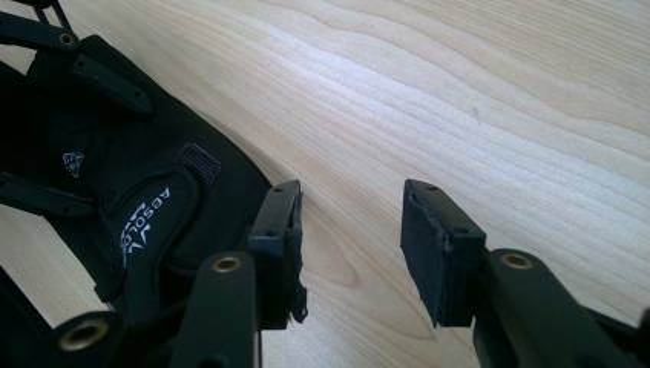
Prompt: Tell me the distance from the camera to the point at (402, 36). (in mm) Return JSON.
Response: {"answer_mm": 186}

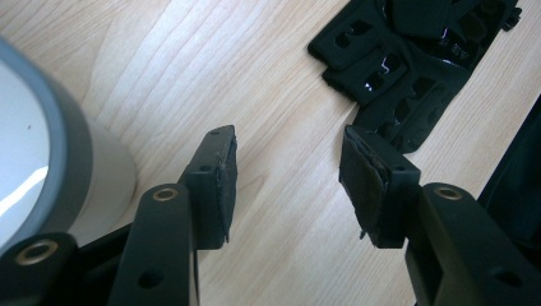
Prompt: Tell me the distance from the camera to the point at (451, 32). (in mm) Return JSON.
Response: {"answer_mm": 189}

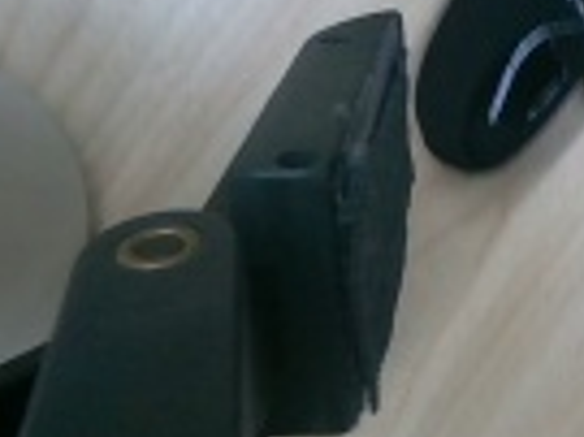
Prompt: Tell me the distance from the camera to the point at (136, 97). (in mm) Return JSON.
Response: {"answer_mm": 184}

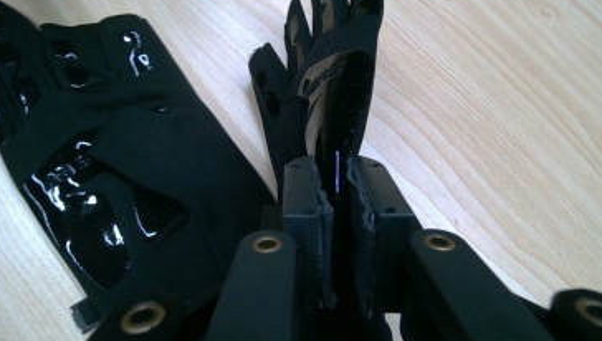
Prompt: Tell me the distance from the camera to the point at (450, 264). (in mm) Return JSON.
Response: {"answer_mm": 65}

